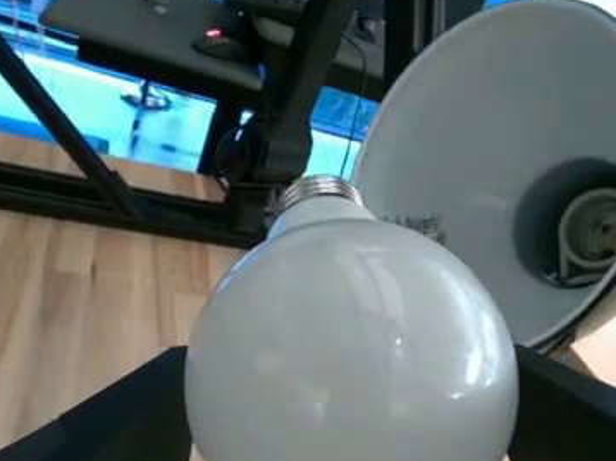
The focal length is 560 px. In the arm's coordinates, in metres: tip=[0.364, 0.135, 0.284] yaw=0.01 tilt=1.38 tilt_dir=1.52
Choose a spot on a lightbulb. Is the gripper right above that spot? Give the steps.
Lightbulb: pixel (351, 386)
Going straight down, the gripper lands at: (350, 369)
Offset right in the picture ≈ -0.008 m
Offset up in the picture ≈ -0.024 m
Picture right, in the arm's axes = (cos(yaw), sin(yaw)) = (cos(0.01), sin(0.01)) = (1.000, 0.010)
Picture up, in the arm's axes = (-sin(yaw), cos(yaw)) = (-0.010, 1.000)
Move = offset right × picture right + offset up × picture up = -0.008 × (1.000, 0.010) + (-0.024) × (-0.010, 1.000) = (-0.008, -0.024) m
New position = tip + move = (0.364, 0.135) + (-0.008, -0.024) = (0.356, 0.111) m
Distance to move = √((-0.008)² + (-0.024)²) = 0.025 m
Lined up (within 0.02 m)? 0.025 ≥ 0.02, so no
